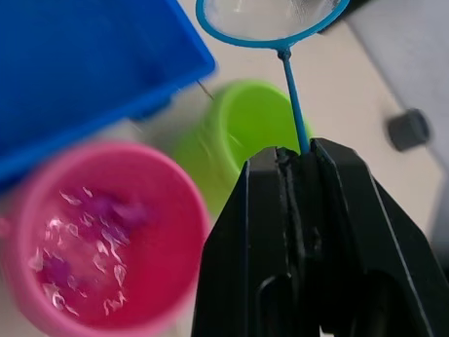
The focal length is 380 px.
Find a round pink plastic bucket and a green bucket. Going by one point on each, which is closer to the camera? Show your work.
Round pink plastic bucket: pixel (128, 169), depth ≈ 25.5 cm
Green bucket: pixel (248, 101), depth ≈ 34.1 cm
Depths: 25.5 < 34.1
Closer to the camera: round pink plastic bucket
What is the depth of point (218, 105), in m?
0.299
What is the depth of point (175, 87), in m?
0.297
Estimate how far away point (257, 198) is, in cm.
6.7
